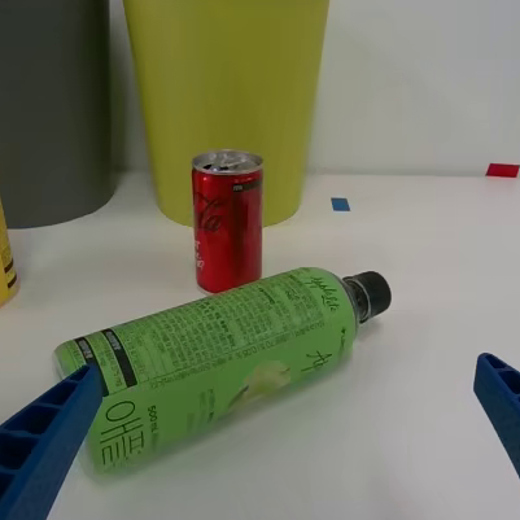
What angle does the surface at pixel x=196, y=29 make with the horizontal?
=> 78°.
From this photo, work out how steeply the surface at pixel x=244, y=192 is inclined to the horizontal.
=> 89°.
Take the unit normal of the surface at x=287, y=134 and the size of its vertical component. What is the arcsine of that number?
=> 6°.
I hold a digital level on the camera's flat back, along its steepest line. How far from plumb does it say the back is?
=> 29°.
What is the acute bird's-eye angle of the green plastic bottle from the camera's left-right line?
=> 31°.
